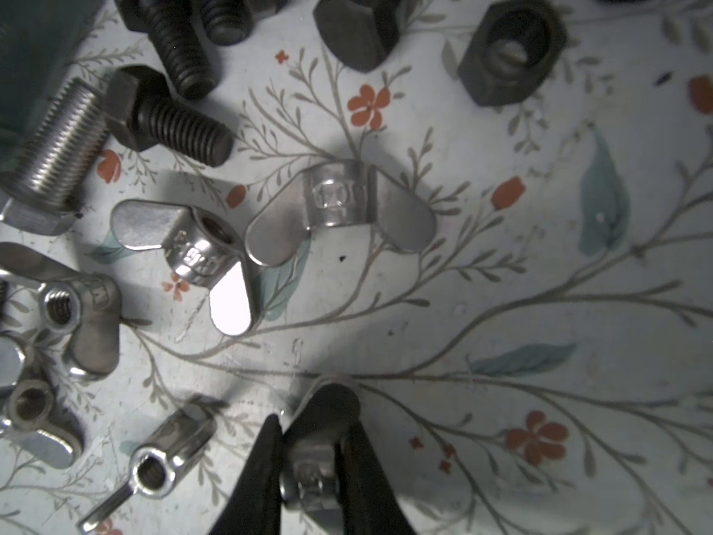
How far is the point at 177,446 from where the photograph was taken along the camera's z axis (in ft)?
0.31

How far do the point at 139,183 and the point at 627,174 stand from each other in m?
0.15

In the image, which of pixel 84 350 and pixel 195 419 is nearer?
pixel 84 350

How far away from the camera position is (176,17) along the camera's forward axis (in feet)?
0.27

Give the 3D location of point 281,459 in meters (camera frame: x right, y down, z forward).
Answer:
(-0.020, 0.046, 0.075)

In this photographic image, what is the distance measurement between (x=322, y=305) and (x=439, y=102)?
0.07m

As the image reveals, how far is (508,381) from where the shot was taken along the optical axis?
98 mm

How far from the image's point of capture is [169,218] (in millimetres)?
84

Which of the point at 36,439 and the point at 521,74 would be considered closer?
the point at 521,74

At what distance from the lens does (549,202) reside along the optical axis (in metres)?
0.09

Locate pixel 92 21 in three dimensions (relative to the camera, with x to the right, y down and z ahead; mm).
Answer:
(-96, -85, 95)

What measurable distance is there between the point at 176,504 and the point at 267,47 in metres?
0.16

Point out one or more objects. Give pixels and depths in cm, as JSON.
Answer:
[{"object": "silver winged nut", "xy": [309, 472], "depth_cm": 8.0}, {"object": "black nut", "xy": [510, 50], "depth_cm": 8.6}]

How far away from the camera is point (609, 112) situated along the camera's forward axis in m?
0.09

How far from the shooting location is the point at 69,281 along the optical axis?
9.0 cm

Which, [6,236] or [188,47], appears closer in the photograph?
[188,47]

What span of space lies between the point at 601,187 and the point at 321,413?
9.8 cm

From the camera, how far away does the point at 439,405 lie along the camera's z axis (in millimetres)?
100
